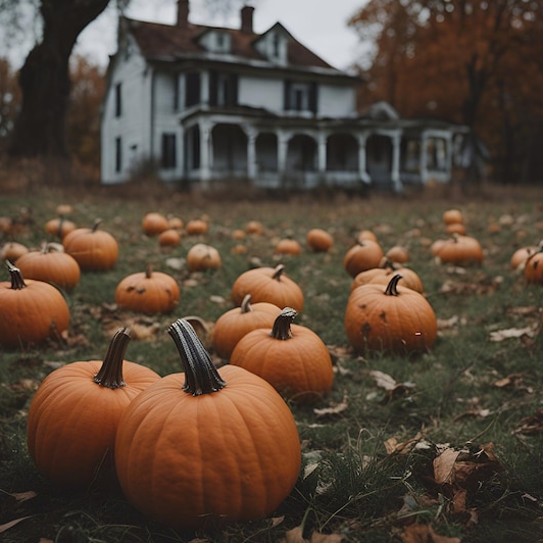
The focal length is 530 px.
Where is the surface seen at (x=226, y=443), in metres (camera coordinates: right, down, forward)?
(-0.15, 0.58, 1.80)

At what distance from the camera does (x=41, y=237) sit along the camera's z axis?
6.77m

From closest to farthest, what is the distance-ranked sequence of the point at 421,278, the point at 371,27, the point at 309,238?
1. the point at 421,278
2. the point at 309,238
3. the point at 371,27

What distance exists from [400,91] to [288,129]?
8.90m

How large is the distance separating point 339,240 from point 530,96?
22.6 m

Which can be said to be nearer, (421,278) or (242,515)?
(242,515)

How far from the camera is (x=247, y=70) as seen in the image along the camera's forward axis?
24.1 m

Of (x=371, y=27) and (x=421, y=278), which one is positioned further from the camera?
(x=371, y=27)

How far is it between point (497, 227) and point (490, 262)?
7.70 feet

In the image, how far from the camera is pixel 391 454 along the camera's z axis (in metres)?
2.15

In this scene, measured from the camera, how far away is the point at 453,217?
8.82 meters

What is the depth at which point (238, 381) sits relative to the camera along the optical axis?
6.74 ft

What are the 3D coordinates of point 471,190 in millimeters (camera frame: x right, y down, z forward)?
(6575, -2678, 17288)

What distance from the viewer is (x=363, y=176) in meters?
24.1

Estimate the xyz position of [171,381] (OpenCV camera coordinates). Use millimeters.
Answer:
(-383, 421, 2046)

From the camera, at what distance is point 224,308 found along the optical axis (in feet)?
15.5

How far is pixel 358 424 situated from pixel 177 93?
76.9 feet

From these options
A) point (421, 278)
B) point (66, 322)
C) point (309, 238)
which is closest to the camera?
point (66, 322)

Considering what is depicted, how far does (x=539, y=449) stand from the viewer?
2298 mm

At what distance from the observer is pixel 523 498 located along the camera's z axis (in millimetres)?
1924

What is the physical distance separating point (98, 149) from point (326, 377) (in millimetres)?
41242

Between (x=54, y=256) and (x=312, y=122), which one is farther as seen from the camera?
(x=312, y=122)

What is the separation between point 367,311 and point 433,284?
2.16 m
